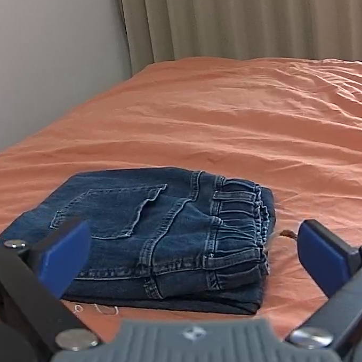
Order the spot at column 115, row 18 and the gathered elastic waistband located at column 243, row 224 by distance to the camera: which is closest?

gathered elastic waistband located at column 243, row 224

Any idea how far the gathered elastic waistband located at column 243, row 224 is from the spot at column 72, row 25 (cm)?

155.4

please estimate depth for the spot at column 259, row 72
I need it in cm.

115.8

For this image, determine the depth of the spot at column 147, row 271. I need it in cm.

39.1

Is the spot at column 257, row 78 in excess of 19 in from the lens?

yes

